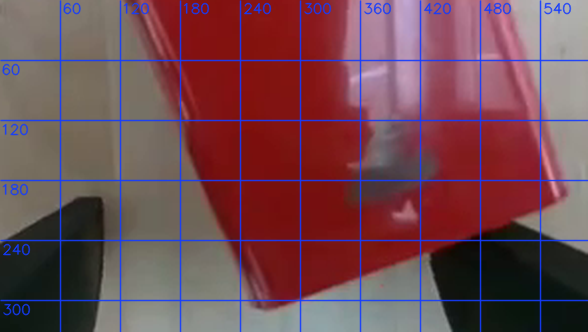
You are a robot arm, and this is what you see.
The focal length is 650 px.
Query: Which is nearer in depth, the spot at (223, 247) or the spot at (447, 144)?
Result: The spot at (447, 144)
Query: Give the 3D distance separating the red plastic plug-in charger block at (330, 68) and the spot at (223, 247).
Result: 4.9 cm
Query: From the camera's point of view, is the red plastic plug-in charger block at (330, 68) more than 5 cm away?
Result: Yep
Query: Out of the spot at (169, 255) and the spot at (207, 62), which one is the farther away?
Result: The spot at (169, 255)
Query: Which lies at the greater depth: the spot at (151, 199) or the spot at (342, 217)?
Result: The spot at (151, 199)
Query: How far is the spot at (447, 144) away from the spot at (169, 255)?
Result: 5.3 cm
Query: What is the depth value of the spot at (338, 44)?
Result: 6.7 cm
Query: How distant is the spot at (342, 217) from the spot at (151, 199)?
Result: 4.1 cm
